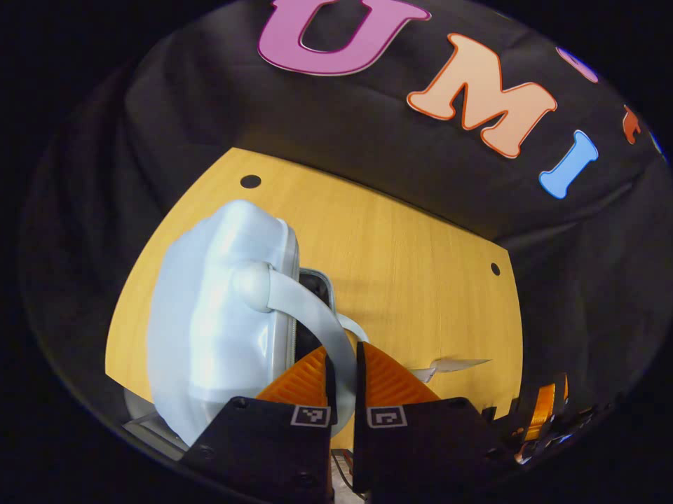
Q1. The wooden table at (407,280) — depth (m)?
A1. 0.407

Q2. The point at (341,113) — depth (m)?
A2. 0.311

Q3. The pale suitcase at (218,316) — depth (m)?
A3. 0.111

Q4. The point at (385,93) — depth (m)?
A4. 0.250

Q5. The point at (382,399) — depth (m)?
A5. 0.074

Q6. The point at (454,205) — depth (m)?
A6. 0.456

